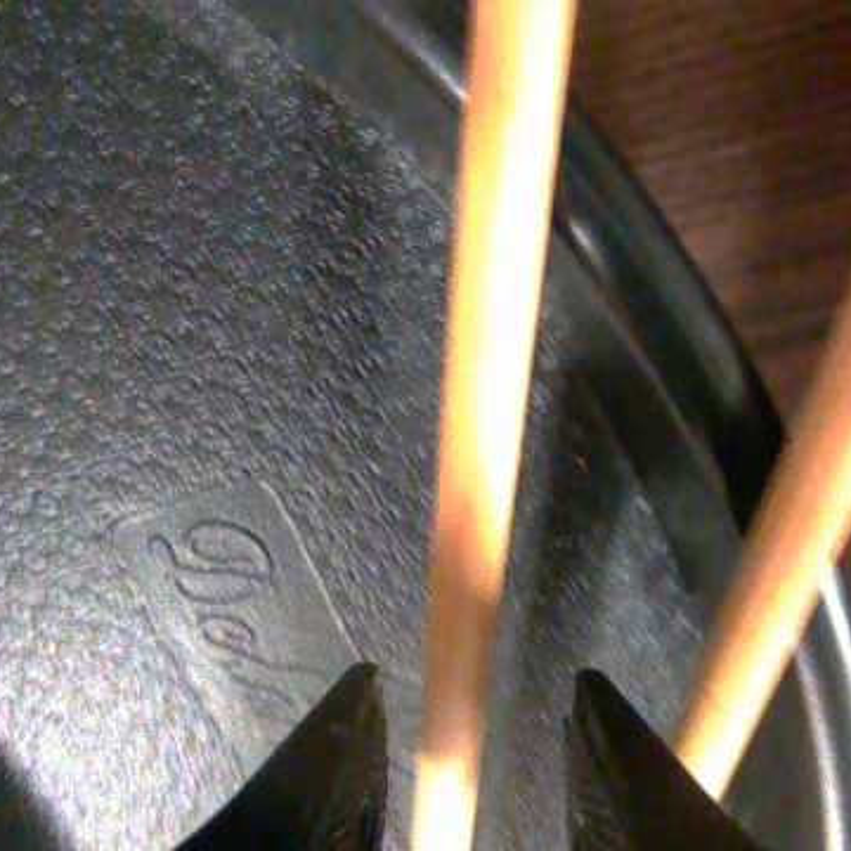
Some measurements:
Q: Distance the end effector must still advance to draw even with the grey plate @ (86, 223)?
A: About 0.022m
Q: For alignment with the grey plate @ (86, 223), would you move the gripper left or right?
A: Left
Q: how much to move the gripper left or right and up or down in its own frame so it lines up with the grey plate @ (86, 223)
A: Left by 0.047m / up by 0.055m
